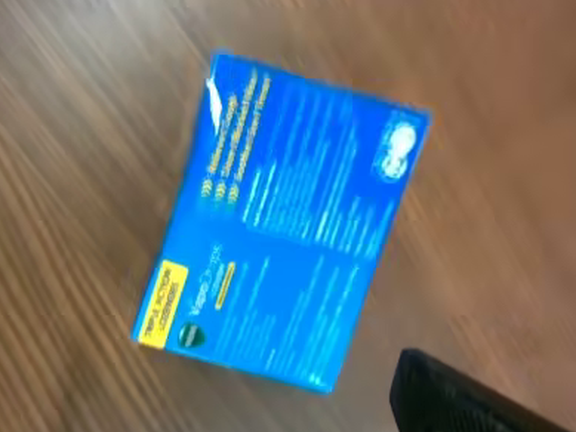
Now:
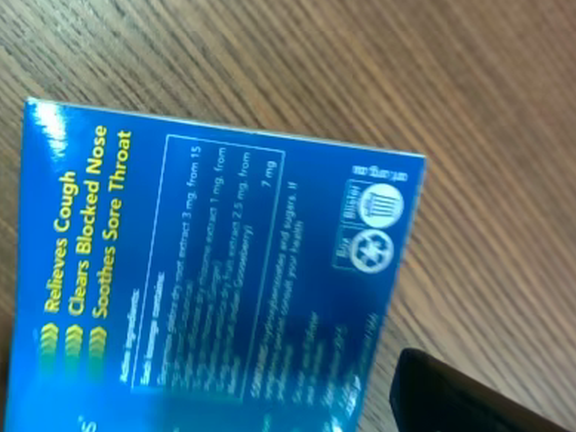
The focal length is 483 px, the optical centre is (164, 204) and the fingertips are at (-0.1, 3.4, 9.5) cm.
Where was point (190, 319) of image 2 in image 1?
[287, 189]
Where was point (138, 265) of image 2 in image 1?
[264, 153]
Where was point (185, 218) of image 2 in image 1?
[293, 130]
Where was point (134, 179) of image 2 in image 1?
[269, 105]
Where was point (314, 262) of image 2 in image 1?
[361, 167]
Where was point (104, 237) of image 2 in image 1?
[248, 134]
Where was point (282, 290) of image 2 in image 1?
[340, 181]
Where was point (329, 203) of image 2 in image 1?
[374, 133]
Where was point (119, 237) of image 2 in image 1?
[256, 135]
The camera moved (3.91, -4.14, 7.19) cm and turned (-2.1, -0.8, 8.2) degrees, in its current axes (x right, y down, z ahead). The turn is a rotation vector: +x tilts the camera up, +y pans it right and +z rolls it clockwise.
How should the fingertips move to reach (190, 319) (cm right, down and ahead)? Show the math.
Same point in image 1: (287, 189)
Lens distortion: small
With the camera's turn undone = (287, 189) rotated by (2.1, 0.8, -8.2) degrees = (290, 153)
Parallax in y = 153 − 319 = -166 px
Pixels from centre = 153 − 204 = -51 px
Depth = (focal length × move down − pixels from centre × move ahead) / parallax = (483 × (-4.14) − (-51) × 7.19) / (-166) = (-1999.62 − (-366.69)) / (-166) = -1632.93 / (-166) = 9.8 cm
Right of the camera = (x − centre x) × depth / focal length = (190 − 164) × 9.8 / 483 = 0.5 cm
Down from the camera = (y − centre y) × depth / focal length = (319 − 204) × 9.8 / 483 = 2.3 cm
From the fingertips = (right, down, depth) − fingertips = (0.5, 2.3, 9.8) − (-0.1, 3.4, 9.5) = (0.6, -1.1, 0.3) cm
Is that point where the fingertips would close? maybe
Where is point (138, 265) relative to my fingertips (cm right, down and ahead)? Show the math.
Same point in image 1: (264, 153)
Lens distortion: small
With the camera's turn undone = (264, 153) rotated by (2.1, 0.8, -8.2) degrees = (262, 121)
Parallax in y = 121 − 265 = -144 px
Pixels from centre = 121 − 204 = -83 px
Depth = (focal length × move down − pixels from centre × move ahead) / parallax = (483 × (-4.14) − (-83) × 7.19) / (-144) = (-1999.62 − (-596.77)) / (-144) = -1402.85 / (-144) = 9.7 cm
Right of the camera = (x − centre x) × depth / focal length = (138 − 164) × 9.7 / 483 = -0.5 cm
Down from the camera = (y − centre y) × depth / focal length = (265 − 204) × 9.7 / 483 = 1.2 cm
From the fingertips = (right, down, depth) − fingertips = (-0.5, 1.2, 9.7) − (-0.1, 3.4, 9.5) = (-0.4, -2.2, 0.2) cm
Is that point where the fingertips would close? no
